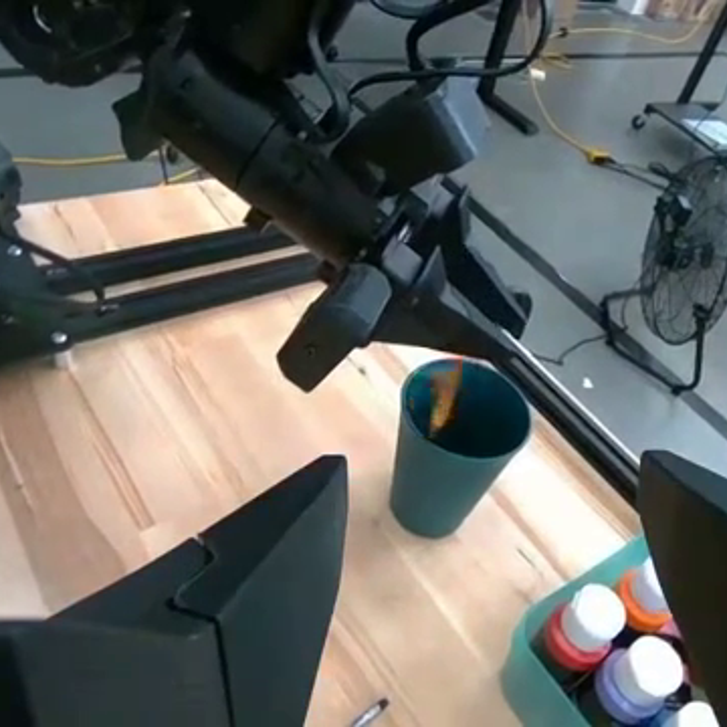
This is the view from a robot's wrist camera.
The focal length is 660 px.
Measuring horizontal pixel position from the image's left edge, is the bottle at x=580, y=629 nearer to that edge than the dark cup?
no
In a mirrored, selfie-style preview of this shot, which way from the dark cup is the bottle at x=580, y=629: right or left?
left
